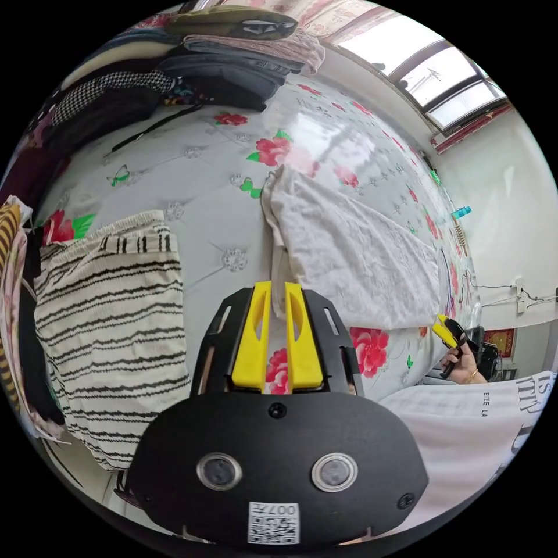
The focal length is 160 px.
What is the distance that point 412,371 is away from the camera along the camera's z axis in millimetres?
319

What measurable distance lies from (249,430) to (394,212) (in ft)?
1.859

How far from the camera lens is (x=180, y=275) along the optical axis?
6.99 inches

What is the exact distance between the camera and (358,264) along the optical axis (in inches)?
11.20

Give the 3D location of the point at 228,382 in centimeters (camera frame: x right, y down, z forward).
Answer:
(-2.2, 4.1, 6.1)

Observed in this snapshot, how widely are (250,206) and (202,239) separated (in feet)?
0.294

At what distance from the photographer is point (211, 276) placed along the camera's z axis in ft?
0.651

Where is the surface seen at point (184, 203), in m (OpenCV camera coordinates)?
(-0.140, -0.119, 0.198)

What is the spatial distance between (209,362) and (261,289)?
6.1 centimetres

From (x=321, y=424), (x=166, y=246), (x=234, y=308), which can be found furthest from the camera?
(x=166, y=246)

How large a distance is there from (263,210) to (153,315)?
8.18 inches

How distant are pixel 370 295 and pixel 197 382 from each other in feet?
0.969

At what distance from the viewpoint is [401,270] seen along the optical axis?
0.339 m

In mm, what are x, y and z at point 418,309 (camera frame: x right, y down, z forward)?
(372, 66, 347)

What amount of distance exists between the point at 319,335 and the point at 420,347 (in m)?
0.486

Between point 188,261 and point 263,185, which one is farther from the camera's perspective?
point 263,185

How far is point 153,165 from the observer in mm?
184

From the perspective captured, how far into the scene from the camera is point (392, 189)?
42.8cm

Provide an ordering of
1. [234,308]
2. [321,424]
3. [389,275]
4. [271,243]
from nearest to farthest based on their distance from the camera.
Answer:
[321,424], [234,308], [271,243], [389,275]

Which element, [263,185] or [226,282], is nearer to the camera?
[226,282]

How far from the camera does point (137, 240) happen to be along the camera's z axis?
0.141 m

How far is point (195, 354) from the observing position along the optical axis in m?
0.176
